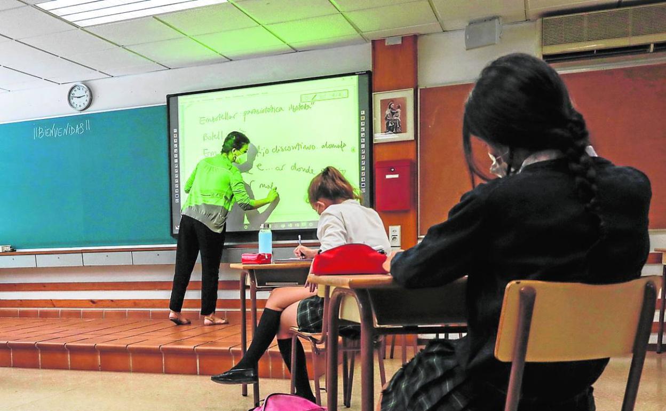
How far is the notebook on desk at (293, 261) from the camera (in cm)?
265.6
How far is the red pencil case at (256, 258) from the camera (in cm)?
250.6
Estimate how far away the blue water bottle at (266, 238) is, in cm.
296.5
